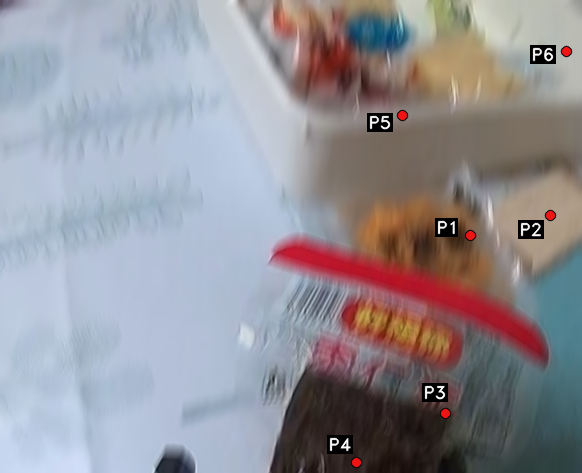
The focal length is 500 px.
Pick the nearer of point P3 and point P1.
point P3
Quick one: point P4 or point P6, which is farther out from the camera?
point P6
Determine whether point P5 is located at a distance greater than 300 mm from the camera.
nope
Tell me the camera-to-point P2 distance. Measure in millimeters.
310 mm
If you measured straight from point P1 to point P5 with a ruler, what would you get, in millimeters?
74 mm
